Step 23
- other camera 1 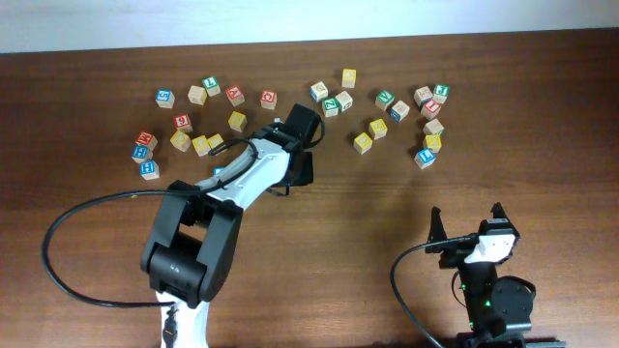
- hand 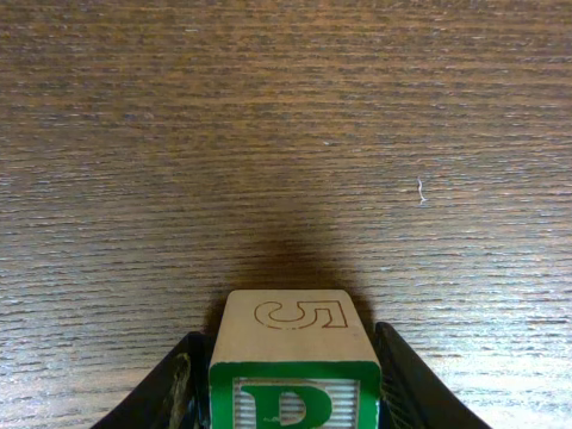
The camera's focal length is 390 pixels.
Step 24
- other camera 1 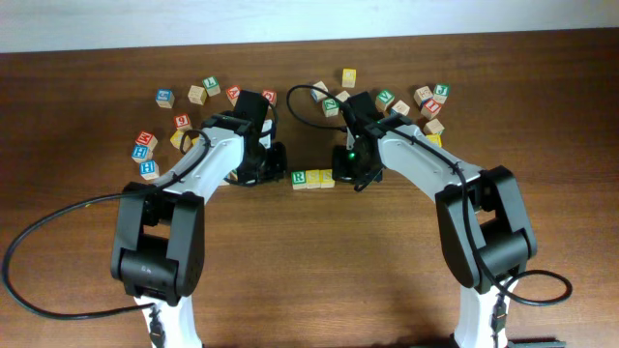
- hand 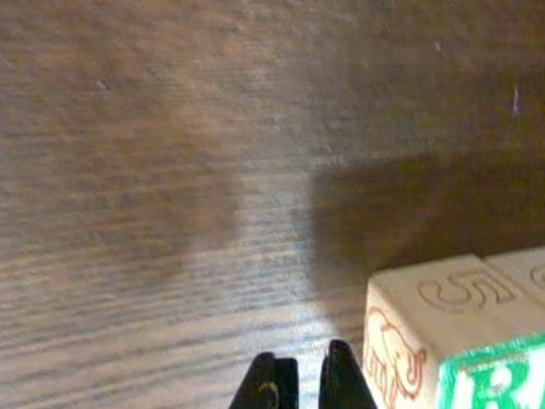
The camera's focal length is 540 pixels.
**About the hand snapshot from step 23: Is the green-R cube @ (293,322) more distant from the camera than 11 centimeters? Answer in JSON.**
{"answer": false}

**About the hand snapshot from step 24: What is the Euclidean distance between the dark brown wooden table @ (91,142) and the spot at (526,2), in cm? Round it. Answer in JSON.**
{"answer_cm": 9}

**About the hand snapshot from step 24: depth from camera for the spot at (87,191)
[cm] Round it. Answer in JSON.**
{"answer_cm": 10}

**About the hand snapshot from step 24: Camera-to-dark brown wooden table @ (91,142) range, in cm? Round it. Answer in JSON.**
{"answer_cm": 9}

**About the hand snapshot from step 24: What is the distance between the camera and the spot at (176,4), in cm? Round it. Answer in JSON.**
{"answer_cm": 9}

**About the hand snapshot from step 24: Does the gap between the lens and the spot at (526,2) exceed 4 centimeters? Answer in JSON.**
{"answer": true}

